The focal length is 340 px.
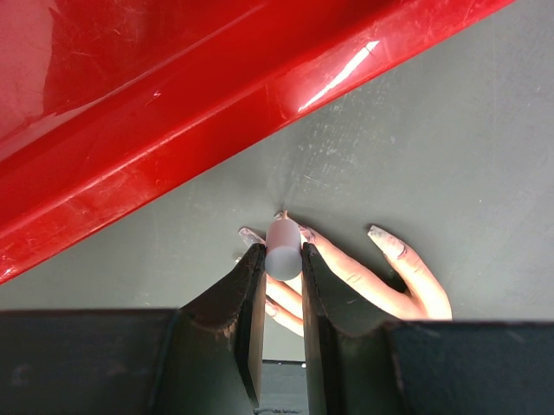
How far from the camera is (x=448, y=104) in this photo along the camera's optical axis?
0.566 feet

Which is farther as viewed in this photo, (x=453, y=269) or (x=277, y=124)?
(x=453, y=269)

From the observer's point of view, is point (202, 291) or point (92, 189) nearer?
point (92, 189)

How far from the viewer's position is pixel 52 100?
0.450 ft

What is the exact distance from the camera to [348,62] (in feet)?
0.250

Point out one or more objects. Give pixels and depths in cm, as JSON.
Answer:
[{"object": "pale grey brush cap", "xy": [283, 249], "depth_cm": 13.3}]

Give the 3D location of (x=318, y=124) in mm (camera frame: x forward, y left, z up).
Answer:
(166, -18, 41)

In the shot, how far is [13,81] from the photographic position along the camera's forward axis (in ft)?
0.432

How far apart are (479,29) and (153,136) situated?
0.158 meters

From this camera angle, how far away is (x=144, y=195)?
0.280ft

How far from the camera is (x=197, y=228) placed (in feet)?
0.612

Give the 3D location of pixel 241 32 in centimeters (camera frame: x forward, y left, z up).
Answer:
(12.4, 1.5, 6.5)

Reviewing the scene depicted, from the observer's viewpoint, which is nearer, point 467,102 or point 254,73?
point 254,73

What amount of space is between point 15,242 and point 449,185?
0.672 ft

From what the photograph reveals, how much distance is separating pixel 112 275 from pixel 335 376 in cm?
17.5

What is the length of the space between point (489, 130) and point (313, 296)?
15.8 cm

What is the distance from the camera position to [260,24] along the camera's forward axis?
11.9 centimetres

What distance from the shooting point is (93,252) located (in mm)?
183
